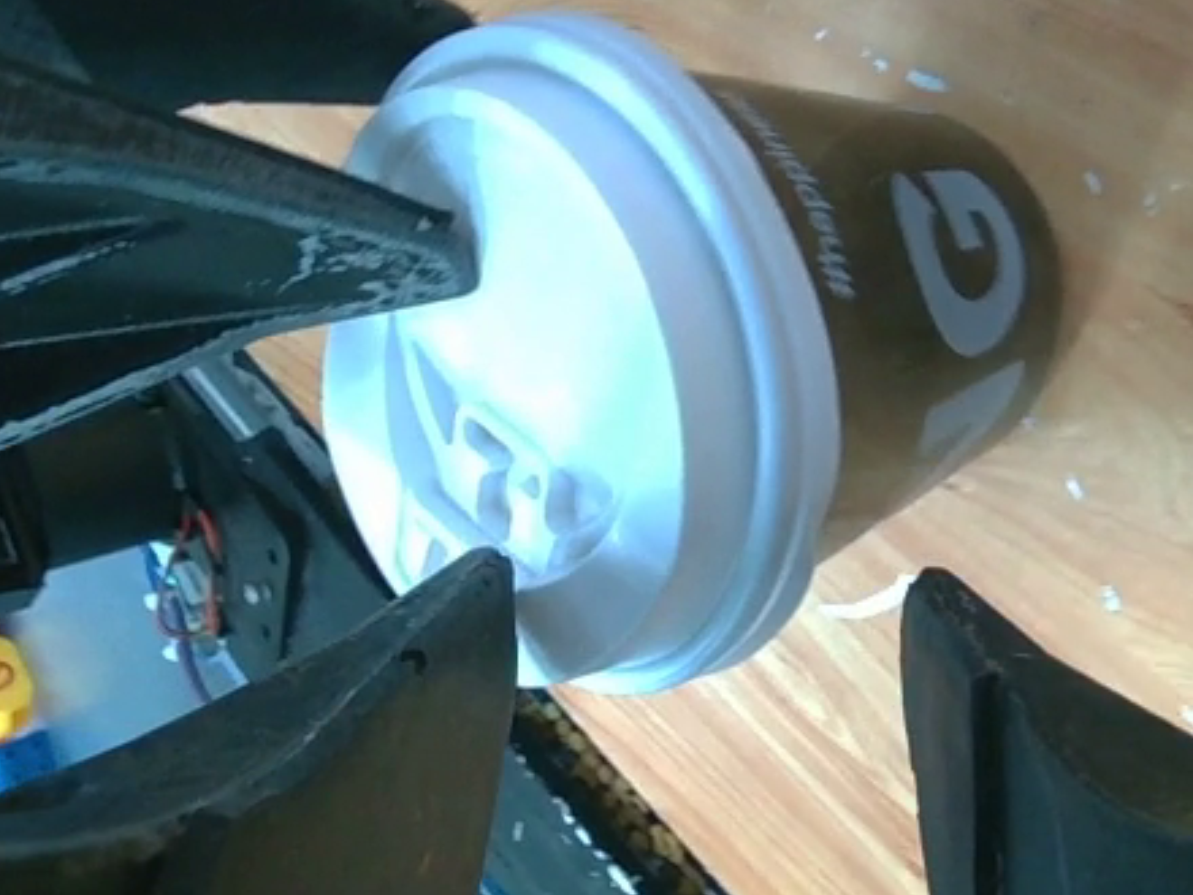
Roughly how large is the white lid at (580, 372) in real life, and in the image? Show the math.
Real size: about 8.0 cm
Edge pixels: (580, 20), (580, 679)
Size in pixels = 679 - 20 = 659 px
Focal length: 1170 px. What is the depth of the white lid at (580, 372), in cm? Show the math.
Distance from the camera = focal length * real size / size in pixels = 1170 * 8.0 / 659 = 14.2 cm
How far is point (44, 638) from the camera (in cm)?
74.6
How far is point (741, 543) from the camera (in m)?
0.136
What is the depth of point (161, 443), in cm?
47.2
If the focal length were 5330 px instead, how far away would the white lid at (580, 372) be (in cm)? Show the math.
Distance from the camera = focal length * real size / size in pixels = 5330 * 8.0 / 659 = 64.7 cm
